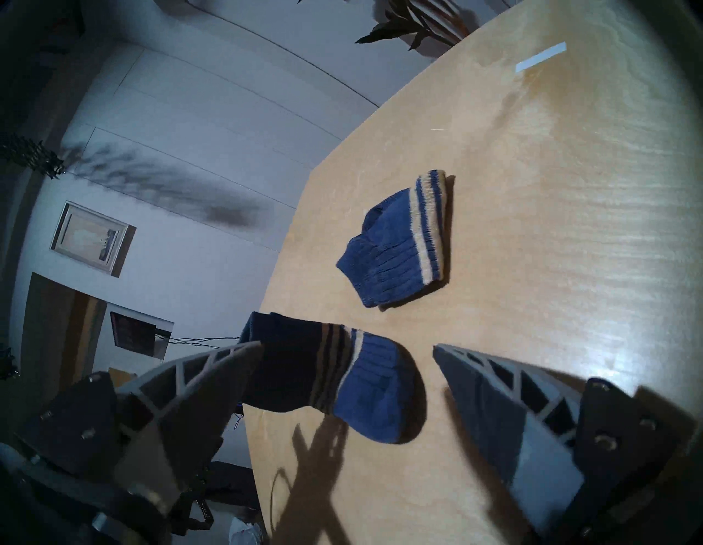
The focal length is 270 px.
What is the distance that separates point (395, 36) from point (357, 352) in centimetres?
147.5

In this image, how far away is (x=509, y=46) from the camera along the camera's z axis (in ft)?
0.579

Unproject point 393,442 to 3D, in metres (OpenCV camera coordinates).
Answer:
(0.027, 0.102, 0.150)

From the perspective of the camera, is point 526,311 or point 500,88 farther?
point 500,88

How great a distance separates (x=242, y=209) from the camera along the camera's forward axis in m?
2.160

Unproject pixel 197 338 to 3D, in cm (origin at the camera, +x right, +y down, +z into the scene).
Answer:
(-119.4, 53.6, 204.3)

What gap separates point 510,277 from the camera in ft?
0.431

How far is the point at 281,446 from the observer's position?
31.0 cm

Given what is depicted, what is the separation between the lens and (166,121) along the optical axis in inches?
73.57

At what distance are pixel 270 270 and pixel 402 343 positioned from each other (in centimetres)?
220.9

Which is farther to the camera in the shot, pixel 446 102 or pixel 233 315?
pixel 233 315

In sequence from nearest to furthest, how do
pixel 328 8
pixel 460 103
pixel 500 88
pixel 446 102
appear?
pixel 500 88, pixel 460 103, pixel 446 102, pixel 328 8

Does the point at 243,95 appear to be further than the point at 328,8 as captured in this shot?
Yes

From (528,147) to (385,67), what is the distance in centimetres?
212.1

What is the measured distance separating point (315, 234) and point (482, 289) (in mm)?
365

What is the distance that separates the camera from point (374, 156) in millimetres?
353

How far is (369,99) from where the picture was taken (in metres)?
2.122

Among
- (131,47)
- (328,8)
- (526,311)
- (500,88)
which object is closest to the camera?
(526,311)

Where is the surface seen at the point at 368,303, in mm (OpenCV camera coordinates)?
(17, 25, 214)

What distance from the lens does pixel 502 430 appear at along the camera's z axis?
63 millimetres

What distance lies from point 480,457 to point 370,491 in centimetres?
9.1

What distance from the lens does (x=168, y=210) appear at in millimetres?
1922

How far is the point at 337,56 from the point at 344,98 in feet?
1.109
